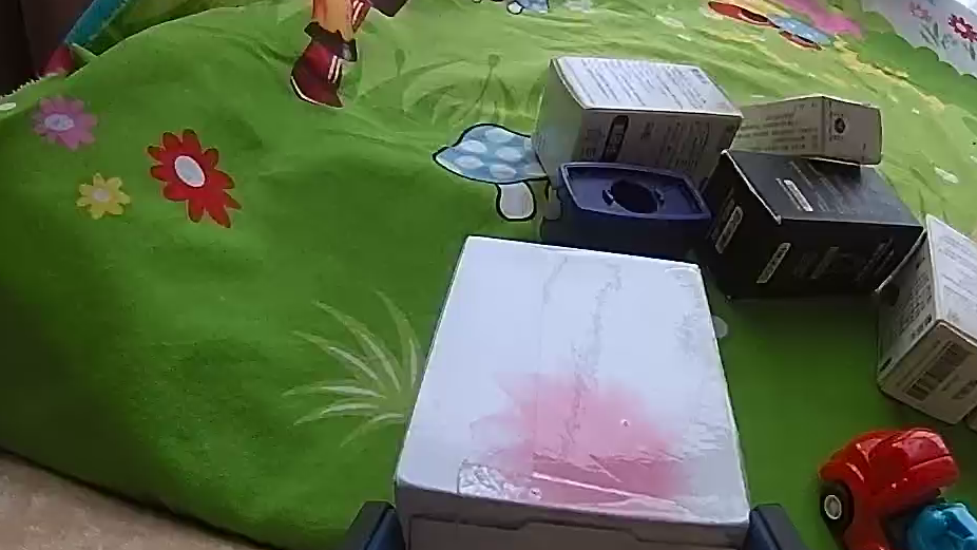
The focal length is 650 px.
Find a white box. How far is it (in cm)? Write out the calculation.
Location: (572, 442)
Edge pixels: (414, 406), (738, 444)
Span in pixels = √((738 − 414)² + (444 − 406)²) = 326 px
Physical span ≈ 6.4 cm
Distance = focal length × physical span / span in pixels = 650 × 6.4 / 326 = 12.8 cm
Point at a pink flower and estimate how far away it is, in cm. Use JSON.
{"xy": [56, 118], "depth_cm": 14.8}
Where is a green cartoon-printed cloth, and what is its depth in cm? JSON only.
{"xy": [191, 304], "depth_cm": 15.6}
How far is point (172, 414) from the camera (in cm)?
14.1
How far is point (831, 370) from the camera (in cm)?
22.1
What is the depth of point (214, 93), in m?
0.188
